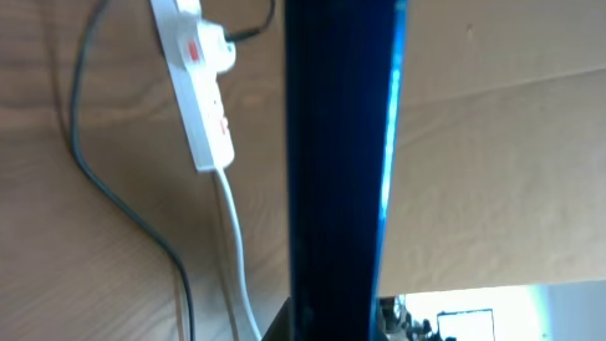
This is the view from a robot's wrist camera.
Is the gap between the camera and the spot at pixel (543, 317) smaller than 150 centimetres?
no
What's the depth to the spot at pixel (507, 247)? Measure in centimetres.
80.5 centimetres
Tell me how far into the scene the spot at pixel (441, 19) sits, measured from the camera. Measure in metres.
0.765 metres
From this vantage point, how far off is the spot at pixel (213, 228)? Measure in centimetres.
47.5 centimetres
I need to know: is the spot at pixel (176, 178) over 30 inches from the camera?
no
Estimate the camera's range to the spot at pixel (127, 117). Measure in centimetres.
36.4 centimetres
